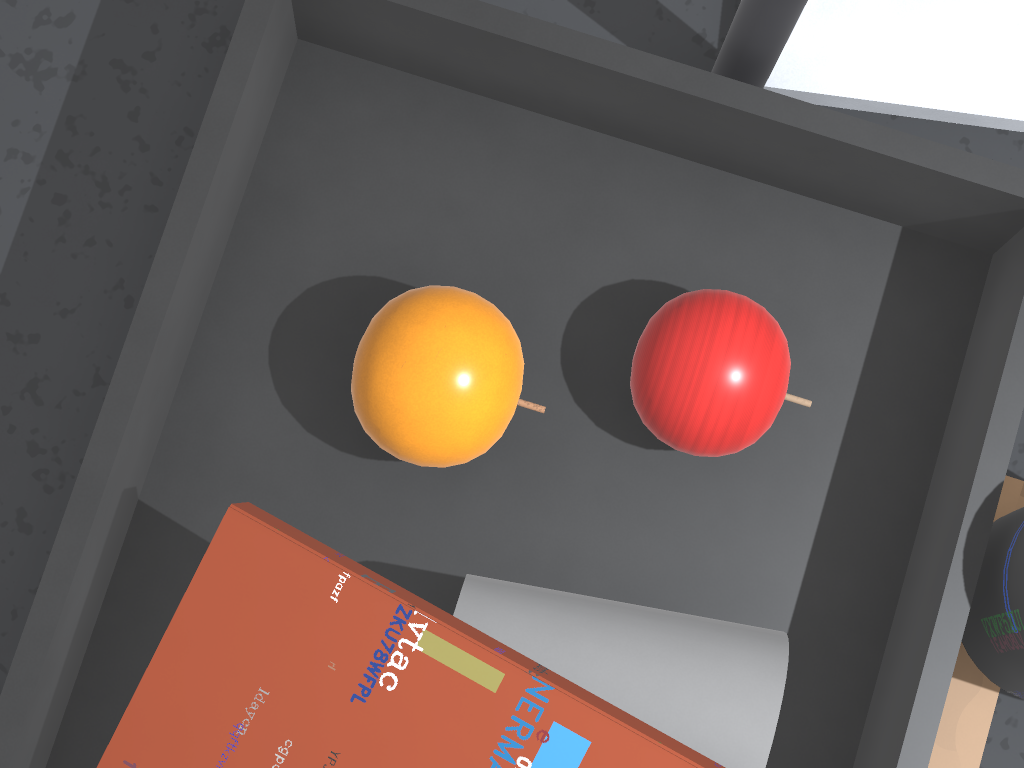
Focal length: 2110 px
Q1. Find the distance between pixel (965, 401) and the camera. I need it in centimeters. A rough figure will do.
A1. Around 78 cm.

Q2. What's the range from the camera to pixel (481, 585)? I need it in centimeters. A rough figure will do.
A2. Around 72 cm.

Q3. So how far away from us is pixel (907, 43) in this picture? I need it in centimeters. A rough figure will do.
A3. Around 81 cm.

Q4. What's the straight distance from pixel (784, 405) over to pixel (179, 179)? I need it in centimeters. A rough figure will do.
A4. Around 25 cm.

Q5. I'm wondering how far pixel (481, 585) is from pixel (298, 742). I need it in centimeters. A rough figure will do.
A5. Around 8 cm.

